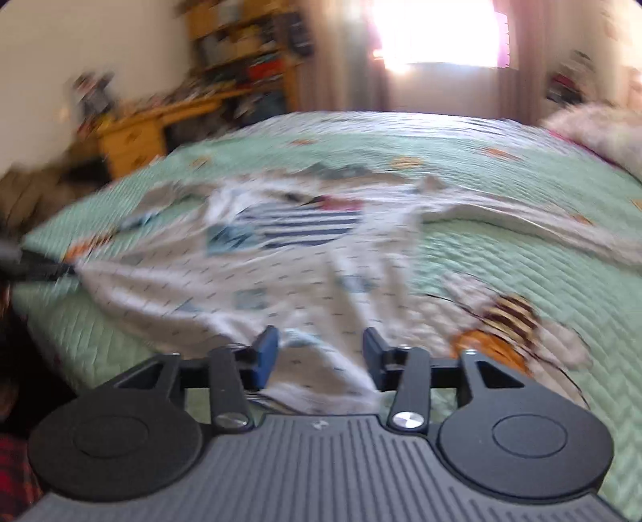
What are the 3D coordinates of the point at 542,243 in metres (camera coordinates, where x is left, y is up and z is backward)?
(-0.256, 0.021, -0.278)

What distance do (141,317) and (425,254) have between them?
28.0 cm

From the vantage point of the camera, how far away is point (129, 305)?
0.848ft

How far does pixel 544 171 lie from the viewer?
515 mm

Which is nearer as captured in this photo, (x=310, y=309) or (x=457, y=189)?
(x=310, y=309)

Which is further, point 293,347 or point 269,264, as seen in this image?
point 269,264

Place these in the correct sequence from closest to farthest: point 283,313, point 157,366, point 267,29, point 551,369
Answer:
point 157,366, point 551,369, point 283,313, point 267,29

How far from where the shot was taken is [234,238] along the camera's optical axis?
343 mm

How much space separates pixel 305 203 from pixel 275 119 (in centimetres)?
134.7

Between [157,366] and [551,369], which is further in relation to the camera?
[551,369]

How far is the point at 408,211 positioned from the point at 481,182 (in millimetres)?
220

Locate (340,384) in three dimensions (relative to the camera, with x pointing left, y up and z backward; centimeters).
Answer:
(-1.1, -7.6, -17.4)

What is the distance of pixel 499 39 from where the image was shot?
4.935ft

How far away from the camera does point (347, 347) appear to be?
200 millimetres

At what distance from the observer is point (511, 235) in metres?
0.301

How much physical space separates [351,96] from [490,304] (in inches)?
93.87

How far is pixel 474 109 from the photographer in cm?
196.6

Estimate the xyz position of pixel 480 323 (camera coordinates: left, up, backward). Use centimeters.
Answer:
(-11.9, -4.7, -19.9)

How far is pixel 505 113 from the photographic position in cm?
179.9

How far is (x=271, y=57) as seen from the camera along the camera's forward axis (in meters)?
1.954

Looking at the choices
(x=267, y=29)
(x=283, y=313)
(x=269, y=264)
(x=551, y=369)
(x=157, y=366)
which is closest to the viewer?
(x=157, y=366)

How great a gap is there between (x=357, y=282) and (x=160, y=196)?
45.3cm

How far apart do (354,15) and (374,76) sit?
1.865ft
